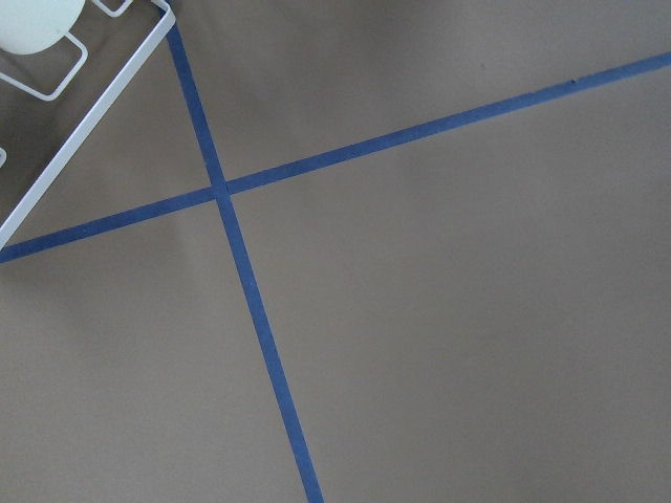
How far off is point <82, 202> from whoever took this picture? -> The camera is 13 inches from point <82, 202>.
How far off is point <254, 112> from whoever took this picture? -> The camera is 13 inches from point <254, 112>.
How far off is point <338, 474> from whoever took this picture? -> The camera is 13 inches from point <338, 474>.
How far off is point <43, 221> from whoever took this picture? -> The camera is 13 inches from point <43, 221>.
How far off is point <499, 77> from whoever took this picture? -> The camera is 14 inches from point <499, 77>.
